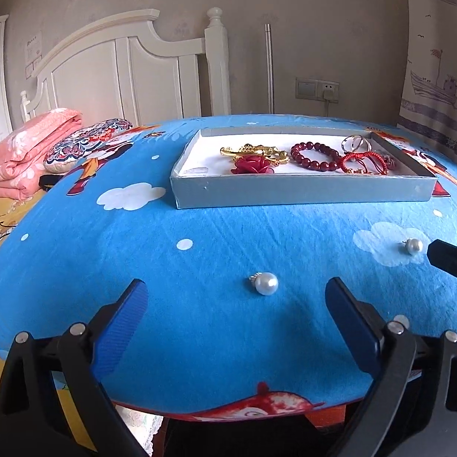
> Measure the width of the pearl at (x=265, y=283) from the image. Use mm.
Somewhere near 14mm.
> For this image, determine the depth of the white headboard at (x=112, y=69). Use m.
0.784m.
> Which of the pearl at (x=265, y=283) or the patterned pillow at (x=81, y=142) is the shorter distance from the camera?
It looks like the pearl is nearer.
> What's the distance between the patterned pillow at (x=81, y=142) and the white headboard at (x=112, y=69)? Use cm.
My estimate is 50.0cm.
